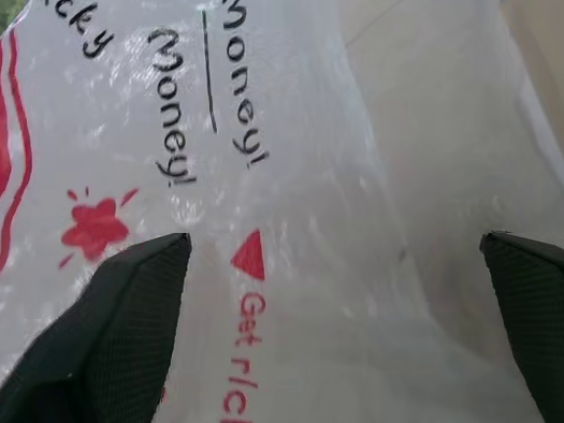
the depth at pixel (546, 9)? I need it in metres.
~0.114 metres.
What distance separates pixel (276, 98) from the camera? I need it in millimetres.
~133 millimetres.
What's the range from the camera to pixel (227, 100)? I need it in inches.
~5.4 inches.
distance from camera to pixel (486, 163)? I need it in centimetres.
~10.8 centimetres.
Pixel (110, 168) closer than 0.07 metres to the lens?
No.
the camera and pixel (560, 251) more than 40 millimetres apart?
Yes.
